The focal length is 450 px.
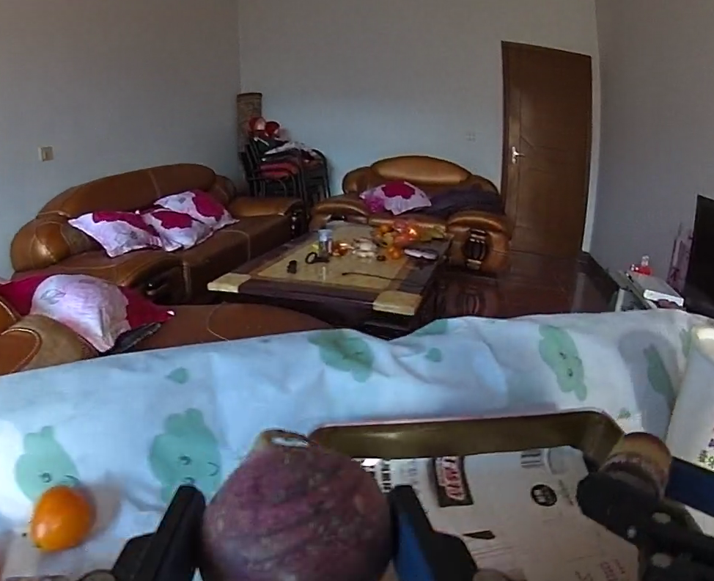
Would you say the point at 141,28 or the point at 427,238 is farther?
the point at 141,28

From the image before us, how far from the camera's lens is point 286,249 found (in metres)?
2.10

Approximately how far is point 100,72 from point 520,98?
3554mm

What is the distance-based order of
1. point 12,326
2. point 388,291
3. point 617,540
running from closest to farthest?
point 617,540 → point 12,326 → point 388,291

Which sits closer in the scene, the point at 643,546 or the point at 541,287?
the point at 643,546

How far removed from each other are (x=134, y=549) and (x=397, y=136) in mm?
4431

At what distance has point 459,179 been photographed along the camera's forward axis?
12.522 ft

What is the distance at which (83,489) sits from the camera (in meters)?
0.21

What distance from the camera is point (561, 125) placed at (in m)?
3.86

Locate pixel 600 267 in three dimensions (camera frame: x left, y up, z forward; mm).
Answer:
(-2243, 313, 3724)

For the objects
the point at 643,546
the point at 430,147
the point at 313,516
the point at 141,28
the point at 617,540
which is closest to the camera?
the point at 313,516

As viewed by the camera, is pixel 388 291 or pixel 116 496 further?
pixel 388 291

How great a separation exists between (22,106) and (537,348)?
286.6cm

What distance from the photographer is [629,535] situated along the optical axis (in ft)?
0.39

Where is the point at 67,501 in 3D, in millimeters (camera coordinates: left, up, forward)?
(157, -110, 187)

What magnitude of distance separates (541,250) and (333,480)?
4587 mm

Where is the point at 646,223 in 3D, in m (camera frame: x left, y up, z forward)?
(-2.179, 0.615, 2.861)

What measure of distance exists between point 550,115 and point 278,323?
374.5 cm

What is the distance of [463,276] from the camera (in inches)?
134.25

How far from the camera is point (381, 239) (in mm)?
2161

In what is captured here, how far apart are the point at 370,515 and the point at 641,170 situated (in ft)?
12.30

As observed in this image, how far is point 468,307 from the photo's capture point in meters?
2.88

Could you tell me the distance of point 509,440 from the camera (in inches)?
10.35
